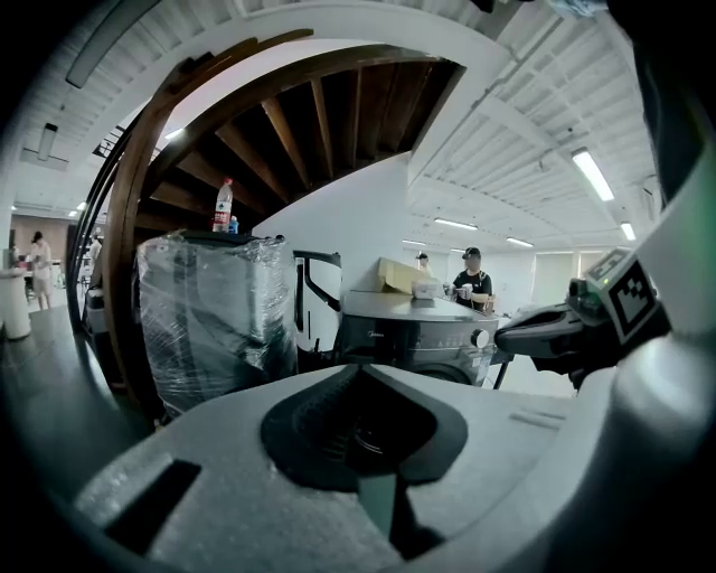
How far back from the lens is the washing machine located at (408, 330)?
49.8 centimeters
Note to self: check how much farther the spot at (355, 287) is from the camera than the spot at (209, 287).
144.5 centimeters
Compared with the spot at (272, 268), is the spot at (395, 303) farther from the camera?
yes
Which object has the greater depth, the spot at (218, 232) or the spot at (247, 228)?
the spot at (247, 228)
